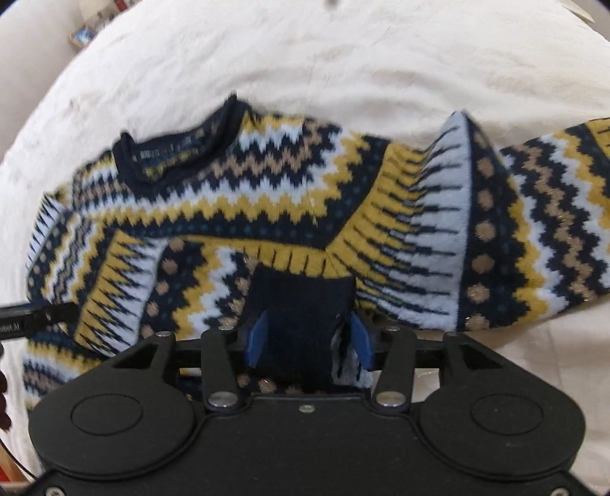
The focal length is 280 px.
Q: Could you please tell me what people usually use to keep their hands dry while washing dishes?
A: Rubber gloves
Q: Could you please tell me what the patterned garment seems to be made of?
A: Knitted fabric
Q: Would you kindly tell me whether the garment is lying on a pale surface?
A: Yes, the garment is lying on a pale surface.
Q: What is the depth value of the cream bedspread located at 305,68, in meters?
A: About 0.234 metres
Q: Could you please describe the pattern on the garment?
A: It has zigzag bands along with rows of dots and spiky stripes.
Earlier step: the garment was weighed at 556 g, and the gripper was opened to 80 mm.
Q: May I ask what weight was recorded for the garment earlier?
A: The garment's recorded weight was 556 g.
